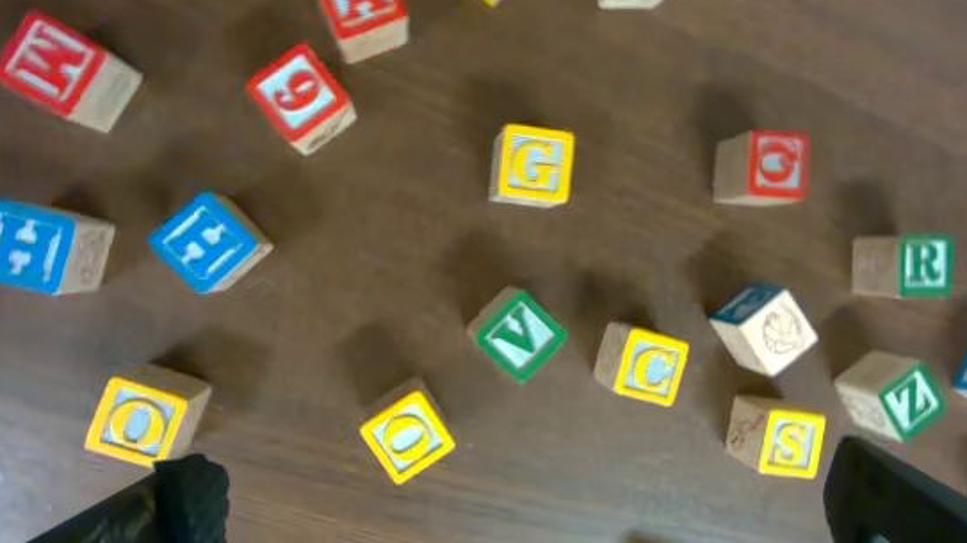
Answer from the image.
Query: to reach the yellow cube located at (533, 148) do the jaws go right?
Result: Yes.
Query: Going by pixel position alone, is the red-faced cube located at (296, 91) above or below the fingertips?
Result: Above.
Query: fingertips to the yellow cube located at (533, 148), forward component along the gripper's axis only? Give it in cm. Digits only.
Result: 17.5
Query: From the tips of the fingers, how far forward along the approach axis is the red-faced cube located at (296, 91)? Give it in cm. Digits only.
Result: 17.0
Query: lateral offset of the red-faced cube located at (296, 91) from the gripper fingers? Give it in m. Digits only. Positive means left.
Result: 0.084
